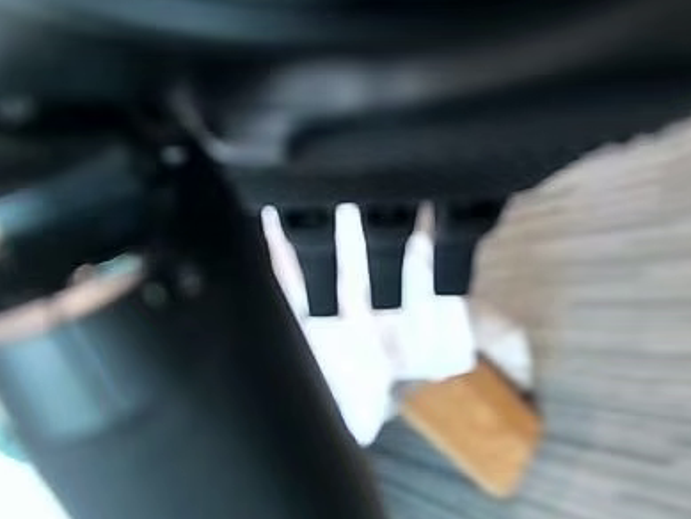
Judging by eye, point <246, 189> is 3.0 in from the camera.
Judging by eye, point <631, 212> is 41.1 in from the camera.
Judging by eye, point <526, 455> is 33.2 in from the camera.
Judging by eye, point <313, 475> is 2.7 in from the camera.
Judging by eye, point <455, 148> is 2.4 in from the camera.
Judging by eye, point <572, 383> is 34.4 in from the camera.
Measured point to point, point <242, 475> and point <246, 189> are 1.5 in apart.
